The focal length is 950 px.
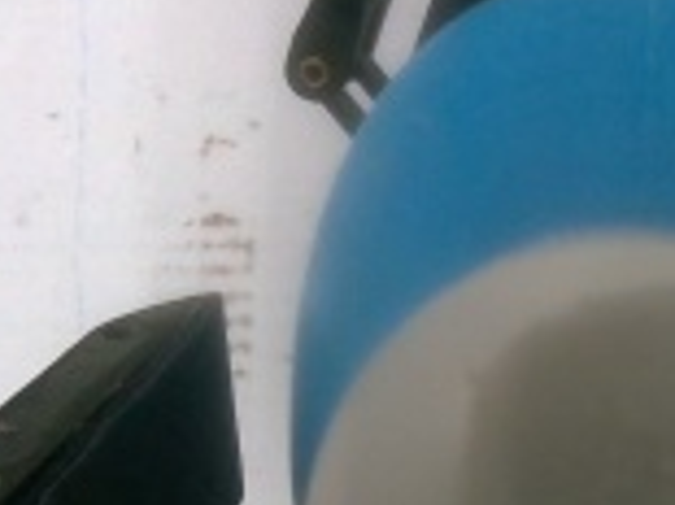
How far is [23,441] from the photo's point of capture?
0.089 m

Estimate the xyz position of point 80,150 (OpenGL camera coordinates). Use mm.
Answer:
(-108, 44, -441)

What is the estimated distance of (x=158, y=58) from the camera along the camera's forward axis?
43.2 centimetres

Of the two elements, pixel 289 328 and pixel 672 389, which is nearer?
pixel 672 389

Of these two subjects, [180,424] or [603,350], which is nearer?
[603,350]

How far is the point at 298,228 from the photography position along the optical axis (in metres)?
0.422

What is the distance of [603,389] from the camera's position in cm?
5.4

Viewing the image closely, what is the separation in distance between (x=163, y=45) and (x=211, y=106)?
33 millimetres

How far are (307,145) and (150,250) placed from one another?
83mm

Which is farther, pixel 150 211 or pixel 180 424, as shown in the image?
pixel 150 211

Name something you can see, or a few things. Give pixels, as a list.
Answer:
- bottle (629, 128)

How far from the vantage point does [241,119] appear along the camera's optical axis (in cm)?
42.5

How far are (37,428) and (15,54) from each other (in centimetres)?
38.5

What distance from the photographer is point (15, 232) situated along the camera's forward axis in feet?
1.475

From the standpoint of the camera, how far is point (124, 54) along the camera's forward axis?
1.428 ft

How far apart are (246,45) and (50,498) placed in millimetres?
358

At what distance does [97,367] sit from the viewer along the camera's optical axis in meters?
0.104

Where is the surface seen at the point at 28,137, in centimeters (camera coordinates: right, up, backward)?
(-13.1, 5.0, -44.6)
